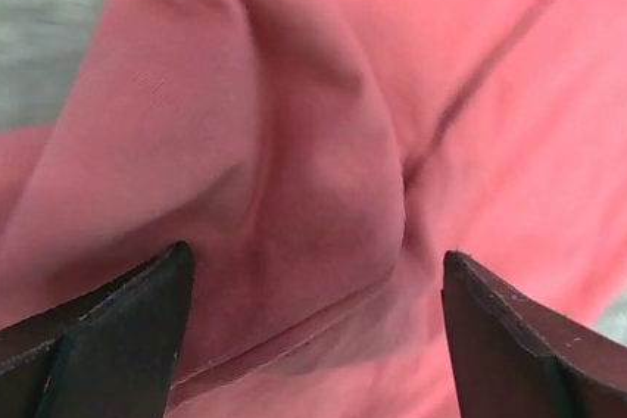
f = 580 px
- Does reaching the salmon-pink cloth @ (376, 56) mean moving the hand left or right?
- Right, that's it.
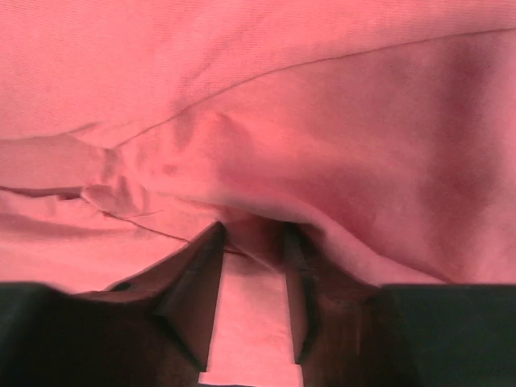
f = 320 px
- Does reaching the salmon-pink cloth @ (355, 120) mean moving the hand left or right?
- Right, that's it.
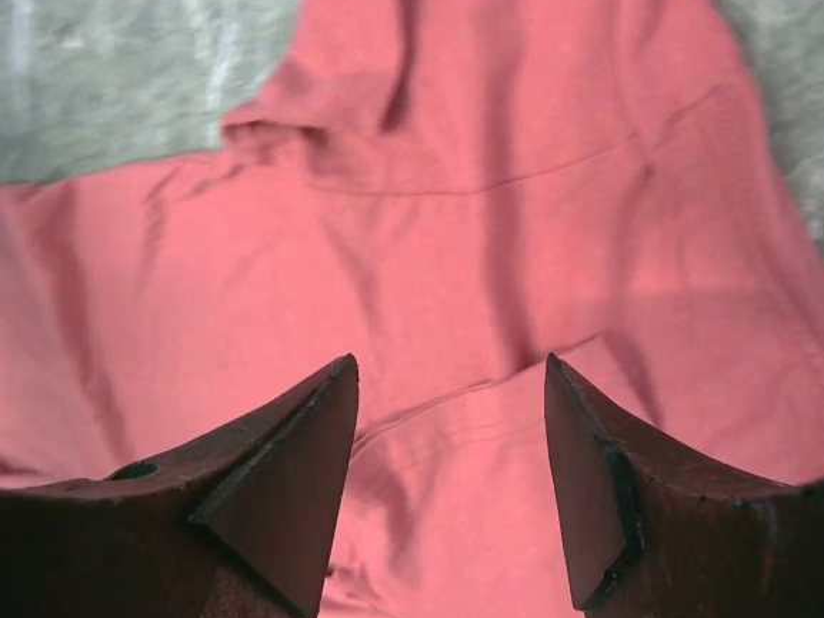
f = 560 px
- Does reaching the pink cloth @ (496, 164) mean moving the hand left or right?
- Right, that's it.
